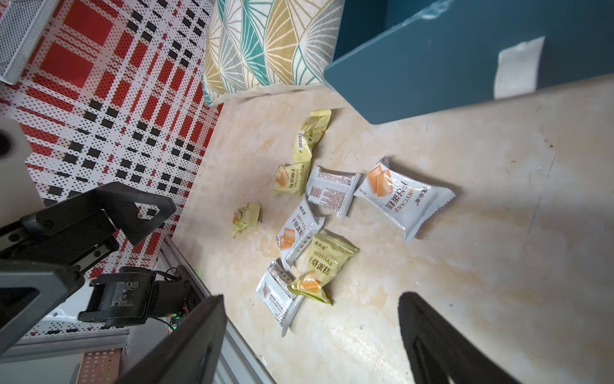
Are the jaws nearer the white barcode-up packet seen at x=329, y=189 or the cushion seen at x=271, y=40?
(A) the white barcode-up packet
(B) the cushion
Answer: A
